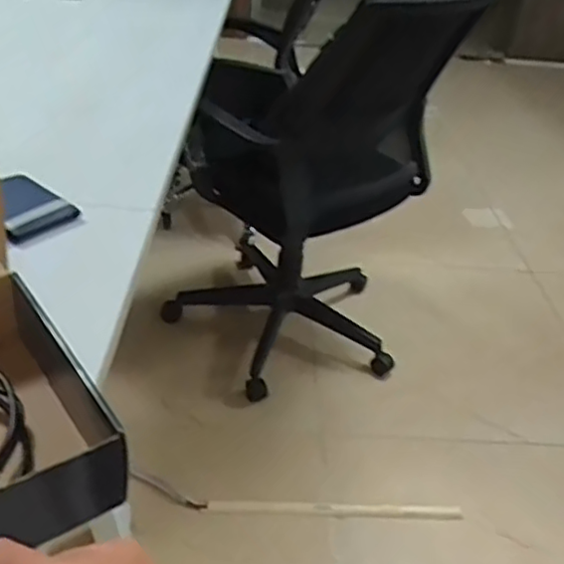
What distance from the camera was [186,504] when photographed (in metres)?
1.367

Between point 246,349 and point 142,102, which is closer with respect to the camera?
point 142,102

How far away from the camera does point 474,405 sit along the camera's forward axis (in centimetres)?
168.0

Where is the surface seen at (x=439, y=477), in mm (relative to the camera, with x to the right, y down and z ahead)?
(340, 423, 1427)

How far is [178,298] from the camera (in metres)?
1.852

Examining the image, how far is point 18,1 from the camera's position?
70.96 inches

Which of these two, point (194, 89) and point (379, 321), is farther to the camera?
point (379, 321)

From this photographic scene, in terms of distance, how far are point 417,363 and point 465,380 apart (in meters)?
0.126

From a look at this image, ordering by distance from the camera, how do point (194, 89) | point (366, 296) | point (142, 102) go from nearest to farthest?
point (142, 102), point (194, 89), point (366, 296)

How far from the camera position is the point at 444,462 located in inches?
56.83

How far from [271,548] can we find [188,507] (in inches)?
7.37

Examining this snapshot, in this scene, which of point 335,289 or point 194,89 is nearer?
point 194,89

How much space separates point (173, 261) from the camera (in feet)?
6.565

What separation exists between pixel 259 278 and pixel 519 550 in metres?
1.058

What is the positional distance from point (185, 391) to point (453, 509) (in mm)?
736

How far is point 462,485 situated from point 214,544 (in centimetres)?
53.7

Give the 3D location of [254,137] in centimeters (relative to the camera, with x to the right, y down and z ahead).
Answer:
(-5.5, -28.7, 130.3)

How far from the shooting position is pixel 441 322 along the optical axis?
1.764 m

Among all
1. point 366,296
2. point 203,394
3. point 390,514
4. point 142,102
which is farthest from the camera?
point 366,296

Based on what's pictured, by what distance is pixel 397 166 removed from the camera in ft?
5.342

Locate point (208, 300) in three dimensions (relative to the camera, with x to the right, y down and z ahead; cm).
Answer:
(-21.2, 5.4, 188.5)

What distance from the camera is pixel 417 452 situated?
1457 millimetres

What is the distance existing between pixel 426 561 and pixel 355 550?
5.67 inches
